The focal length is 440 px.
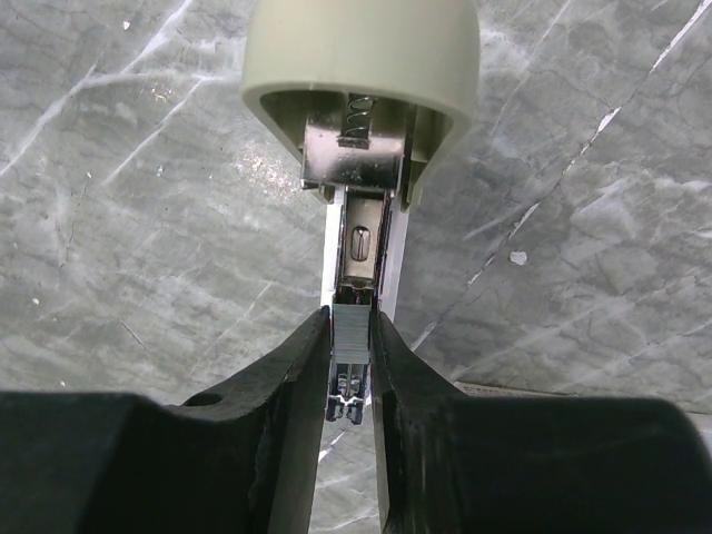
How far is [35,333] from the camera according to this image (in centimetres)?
20.0

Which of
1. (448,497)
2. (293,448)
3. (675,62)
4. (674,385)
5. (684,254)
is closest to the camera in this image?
(448,497)

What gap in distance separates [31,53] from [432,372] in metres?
0.18

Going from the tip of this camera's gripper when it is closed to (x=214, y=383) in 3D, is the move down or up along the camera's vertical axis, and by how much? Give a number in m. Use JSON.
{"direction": "down", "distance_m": 0.036}

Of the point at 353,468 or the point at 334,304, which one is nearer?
the point at 334,304

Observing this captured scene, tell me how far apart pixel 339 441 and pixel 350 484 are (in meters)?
0.03

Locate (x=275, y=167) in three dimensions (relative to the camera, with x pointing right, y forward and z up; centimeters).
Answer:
(-3.3, 16.4, 3.7)

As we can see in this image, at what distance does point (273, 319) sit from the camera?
0.617 feet

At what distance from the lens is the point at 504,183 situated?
16.0cm

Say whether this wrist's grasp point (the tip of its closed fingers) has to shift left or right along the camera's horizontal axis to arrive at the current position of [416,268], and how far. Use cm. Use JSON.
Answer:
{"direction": "right", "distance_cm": 2.6}

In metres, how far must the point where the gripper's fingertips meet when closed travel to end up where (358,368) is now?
0.02

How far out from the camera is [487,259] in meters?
0.17

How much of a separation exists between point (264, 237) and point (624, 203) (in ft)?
0.45

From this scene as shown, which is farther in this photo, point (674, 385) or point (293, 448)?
point (674, 385)

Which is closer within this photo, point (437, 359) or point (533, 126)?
point (533, 126)

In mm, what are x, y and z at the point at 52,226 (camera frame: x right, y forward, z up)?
(-129, 180, 16)

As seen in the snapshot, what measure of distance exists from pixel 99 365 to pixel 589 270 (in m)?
0.22

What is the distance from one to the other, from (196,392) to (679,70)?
0.754ft

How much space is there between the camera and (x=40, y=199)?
17.6cm

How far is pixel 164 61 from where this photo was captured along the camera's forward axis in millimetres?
153

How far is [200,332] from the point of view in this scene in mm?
193

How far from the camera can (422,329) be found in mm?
185

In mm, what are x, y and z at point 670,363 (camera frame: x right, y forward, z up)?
(128, 182, -41)

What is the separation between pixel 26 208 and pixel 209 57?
10.1 cm

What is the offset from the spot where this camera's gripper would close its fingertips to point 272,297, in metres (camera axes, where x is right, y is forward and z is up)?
(-0.033, 0.035, 0.005)

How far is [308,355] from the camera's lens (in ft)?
0.33

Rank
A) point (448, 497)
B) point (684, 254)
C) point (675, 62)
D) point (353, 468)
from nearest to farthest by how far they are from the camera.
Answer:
1. point (448, 497)
2. point (675, 62)
3. point (684, 254)
4. point (353, 468)
